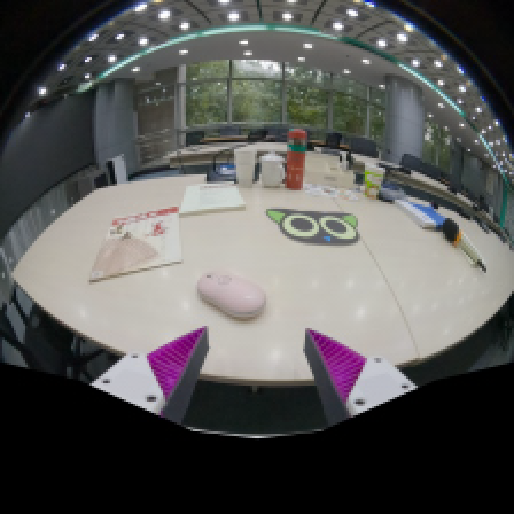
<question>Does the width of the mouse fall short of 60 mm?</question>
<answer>Yes</answer>
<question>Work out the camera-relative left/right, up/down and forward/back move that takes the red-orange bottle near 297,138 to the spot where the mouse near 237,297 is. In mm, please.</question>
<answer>left by 158, then down by 445, then back by 328</answer>
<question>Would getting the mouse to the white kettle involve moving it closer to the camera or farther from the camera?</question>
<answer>farther</answer>
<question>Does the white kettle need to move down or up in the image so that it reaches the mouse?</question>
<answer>down</answer>
